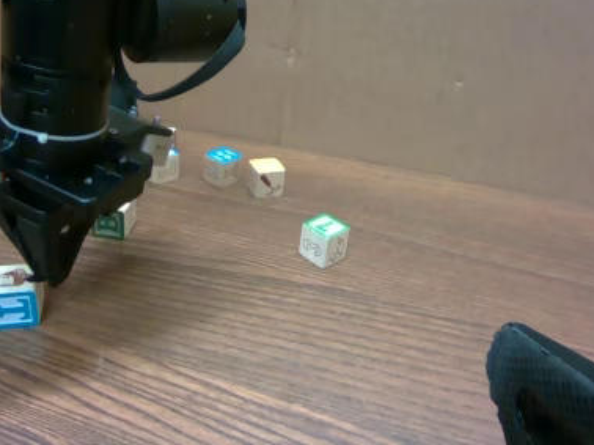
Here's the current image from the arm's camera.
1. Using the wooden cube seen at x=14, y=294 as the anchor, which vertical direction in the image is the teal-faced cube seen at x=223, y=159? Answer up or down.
up
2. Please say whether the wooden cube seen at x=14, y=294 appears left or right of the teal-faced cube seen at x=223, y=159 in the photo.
left
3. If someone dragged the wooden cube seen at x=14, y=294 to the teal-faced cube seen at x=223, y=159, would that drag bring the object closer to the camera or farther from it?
farther
